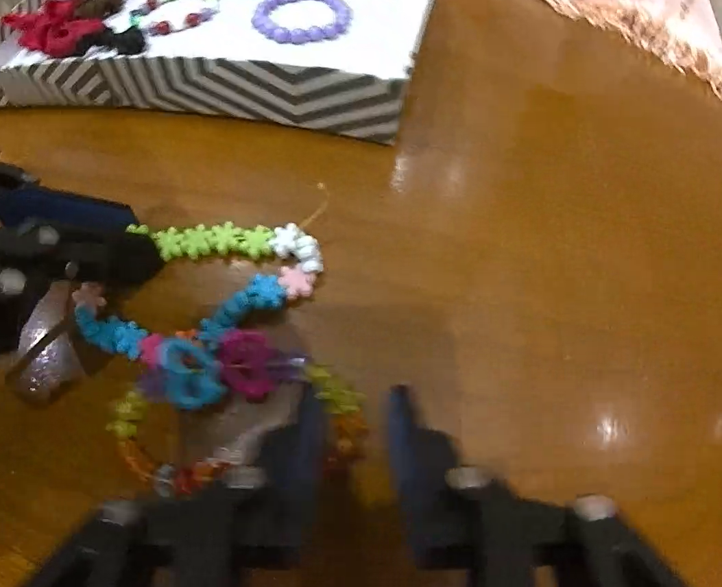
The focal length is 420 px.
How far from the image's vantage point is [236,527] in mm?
65

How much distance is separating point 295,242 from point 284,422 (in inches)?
2.43

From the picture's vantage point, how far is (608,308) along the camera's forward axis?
0.148 metres

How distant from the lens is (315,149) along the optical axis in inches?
6.82

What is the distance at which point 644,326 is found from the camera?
146 millimetres

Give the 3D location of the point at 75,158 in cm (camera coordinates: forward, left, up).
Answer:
(16.9, 14.4, 6.9)

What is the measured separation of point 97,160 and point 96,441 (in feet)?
0.435

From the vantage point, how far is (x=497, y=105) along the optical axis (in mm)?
195

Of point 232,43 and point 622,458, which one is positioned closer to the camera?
point 622,458

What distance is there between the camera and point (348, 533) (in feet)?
0.368

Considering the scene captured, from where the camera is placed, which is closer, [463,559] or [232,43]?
[463,559]

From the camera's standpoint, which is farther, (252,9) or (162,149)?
(252,9)

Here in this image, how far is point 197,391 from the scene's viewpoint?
0.120 metres

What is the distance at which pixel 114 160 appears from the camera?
0.168m

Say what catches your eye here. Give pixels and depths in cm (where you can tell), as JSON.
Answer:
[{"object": "round wooden table", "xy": [606, 267], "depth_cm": 15.7}, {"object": "purple bead bracelet", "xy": [299, 16]}, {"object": "flower-bead necklace", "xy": [216, 241]}, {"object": "striped tray", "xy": [203, 84], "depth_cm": 15.9}]

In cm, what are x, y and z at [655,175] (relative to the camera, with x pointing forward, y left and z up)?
(18.5, -16.5, 6.5)

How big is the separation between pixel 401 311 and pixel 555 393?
0.204 ft

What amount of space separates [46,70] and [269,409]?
211 millimetres
